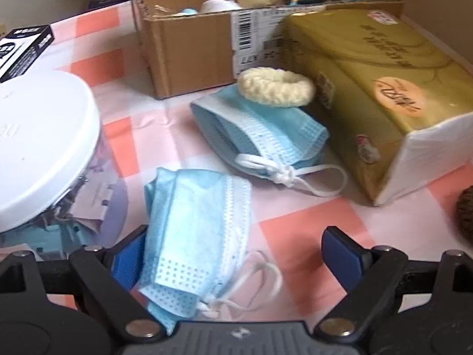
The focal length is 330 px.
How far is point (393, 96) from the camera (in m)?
0.153
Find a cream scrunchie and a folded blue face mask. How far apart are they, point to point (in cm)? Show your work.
Cream scrunchie: pixel (276, 86), depth ≈ 18.3 cm
Folded blue face mask: pixel (195, 231), depth ≈ 13.0 cm
Difference in the image plane ≈ 7.9 cm
Depth difference = 18.3 − 13.0 = 5.3 cm
Total distance = √(difference in the image plane² + depth difference²) = √(7.9² + 5.3²) = 9.5 cm
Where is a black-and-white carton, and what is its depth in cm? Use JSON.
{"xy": [0, 63], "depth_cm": 26.8}
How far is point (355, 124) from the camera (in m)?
0.173
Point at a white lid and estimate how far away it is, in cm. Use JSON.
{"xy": [17, 147], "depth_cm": 11.9}
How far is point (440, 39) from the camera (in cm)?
33.7
